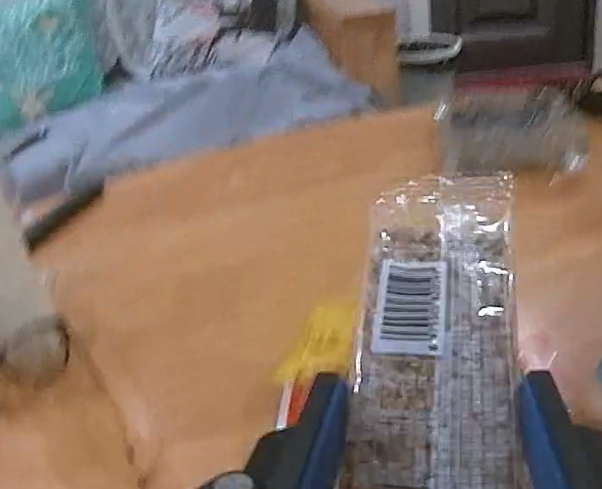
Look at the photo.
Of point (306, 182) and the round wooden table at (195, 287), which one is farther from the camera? Point (306, 182)
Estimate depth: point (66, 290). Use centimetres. ~46.7 cm
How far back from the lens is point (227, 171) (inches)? ~24.1 in
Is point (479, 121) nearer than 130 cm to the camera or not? Yes
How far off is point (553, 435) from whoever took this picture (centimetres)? ~8.2 cm
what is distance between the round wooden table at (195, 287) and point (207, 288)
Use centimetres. ~1.3 cm
